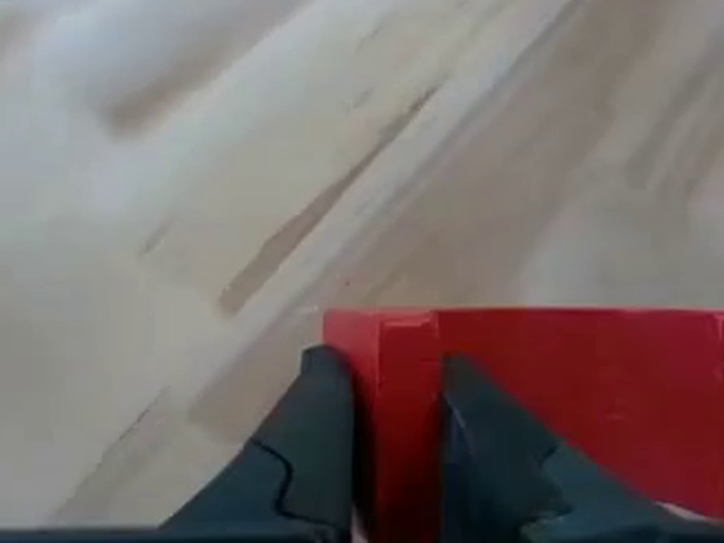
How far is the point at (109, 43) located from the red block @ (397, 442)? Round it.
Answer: about 6 inches
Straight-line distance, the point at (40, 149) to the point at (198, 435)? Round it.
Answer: about 3 inches
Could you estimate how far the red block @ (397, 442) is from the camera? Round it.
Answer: about 4 inches
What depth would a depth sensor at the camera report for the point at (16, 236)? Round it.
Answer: about 6 inches
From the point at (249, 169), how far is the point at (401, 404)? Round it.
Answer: about 4 inches
